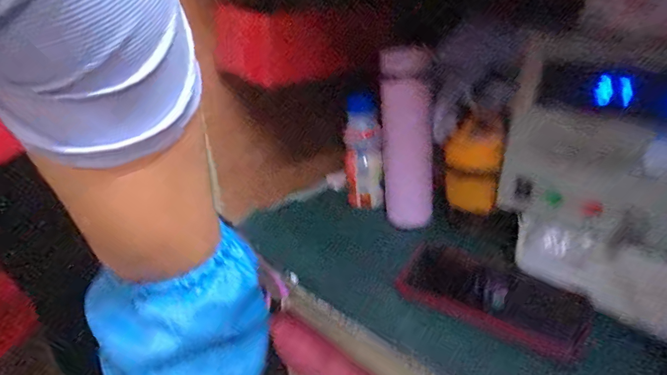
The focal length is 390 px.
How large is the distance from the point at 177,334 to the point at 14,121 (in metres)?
0.132

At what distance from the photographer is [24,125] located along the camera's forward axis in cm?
15.5

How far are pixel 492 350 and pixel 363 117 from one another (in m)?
0.328

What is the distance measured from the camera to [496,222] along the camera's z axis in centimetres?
44.2

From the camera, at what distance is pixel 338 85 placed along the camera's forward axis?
535mm

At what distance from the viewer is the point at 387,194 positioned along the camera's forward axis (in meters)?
0.565

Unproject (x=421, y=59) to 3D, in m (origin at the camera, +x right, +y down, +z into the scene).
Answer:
(0.098, -0.143, 0.431)

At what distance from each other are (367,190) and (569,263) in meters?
0.280

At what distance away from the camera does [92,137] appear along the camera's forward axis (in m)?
0.157

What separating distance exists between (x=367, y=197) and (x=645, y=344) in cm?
35.6

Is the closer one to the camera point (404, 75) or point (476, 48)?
point (476, 48)

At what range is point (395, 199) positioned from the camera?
0.558 m

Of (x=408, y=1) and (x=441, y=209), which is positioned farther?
(x=441, y=209)

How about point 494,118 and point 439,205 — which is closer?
point 494,118

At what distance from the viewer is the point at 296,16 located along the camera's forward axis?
1.598 ft

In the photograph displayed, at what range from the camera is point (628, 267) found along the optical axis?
34.9 centimetres

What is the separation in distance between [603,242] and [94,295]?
0.422 m

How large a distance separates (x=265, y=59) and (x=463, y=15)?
1.006 feet

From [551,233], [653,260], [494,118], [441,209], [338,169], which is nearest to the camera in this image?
[653,260]

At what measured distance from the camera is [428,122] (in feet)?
1.604

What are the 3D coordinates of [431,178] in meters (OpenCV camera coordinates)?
(0.131, -0.012, 0.516)

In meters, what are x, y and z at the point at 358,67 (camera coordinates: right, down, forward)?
(0.032, -0.154, 0.497)

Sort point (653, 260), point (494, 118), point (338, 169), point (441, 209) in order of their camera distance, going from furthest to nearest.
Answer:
point (338, 169)
point (441, 209)
point (494, 118)
point (653, 260)
